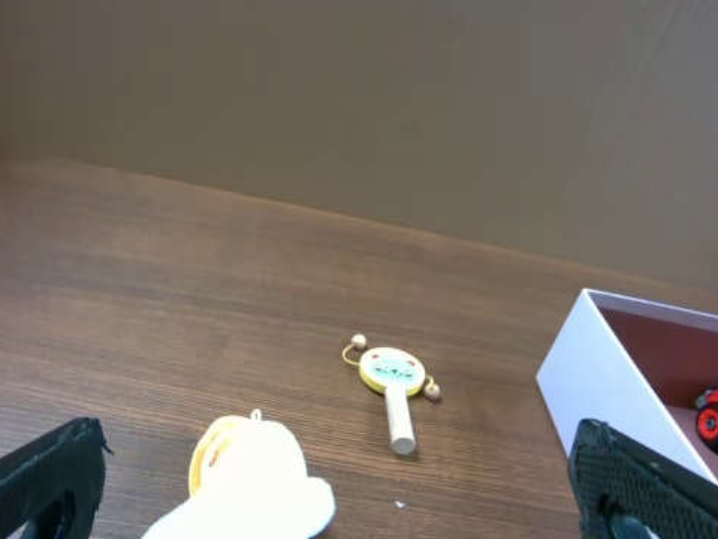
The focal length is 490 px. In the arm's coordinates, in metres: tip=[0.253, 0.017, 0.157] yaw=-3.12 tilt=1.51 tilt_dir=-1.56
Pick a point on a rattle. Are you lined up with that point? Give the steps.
Rattle: pixel (394, 376)
Spot straight below the gripper: below the image
Error right in the image ≈ 0.070 m
Error up in the image ≈ 0.205 m
Image right, in the arm's axes = (cos(yaw), sin(yaw)) = (cos(-3.12), sin(-3.12)) = (-1.000, -0.022)
Image up, in the arm's axes = (-sin(yaw), cos(yaw)) = (0.022, -1.000)
Move = error right × image right + error up × image up = 0.070 × (-1.000, -0.022) + 0.205 × (0.022, -1.000) = (-0.065, -0.207) m
Goal = tip + move = (0.253, 0.017) + (-0.065, -0.207) = (0.188, -0.190) m
Distance to move = √((-0.065)² + (-0.207)²) = 0.217 m
Lined up (within 0.02 m)? 0.217 ≥ 0.02, so no
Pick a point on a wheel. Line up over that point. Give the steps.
Wheel: pixel (714, 419)
Spot straight below the gripper: below the image
Error right in the image ≈ 0.321 m
Error up in the image ≈ 0.197 m
Image right, in the arm's axes = (cos(yaw), sin(yaw)) = (cos(-3.12), sin(-3.12)) = (-1.000, -0.022)
Image up, in the arm's axes = (-sin(yaw), cos(yaw)) = (0.022, -1.000)
Move = error right × image right + error up × image up = 0.321 × (-1.000, -0.022) + 0.197 × (0.022, -1.000) = (-0.317, -0.204) m
Goal = tip + move = (0.253, 0.017) + (-0.317, -0.204) = (-0.064, -0.187) m
Distance to move = √((-0.317)² + (-0.204)²) = 0.377 m
Lined up before moving (within 0.02 m)? 0.377 ≥ 0.02, so no
